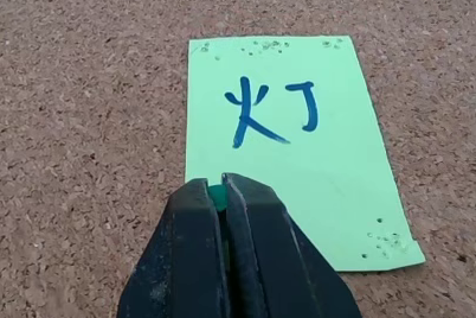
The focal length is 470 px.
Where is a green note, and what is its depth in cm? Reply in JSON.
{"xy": [308, 140], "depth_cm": 12.0}
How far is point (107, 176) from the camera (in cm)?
11.6
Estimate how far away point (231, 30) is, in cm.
14.7
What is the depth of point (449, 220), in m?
0.10
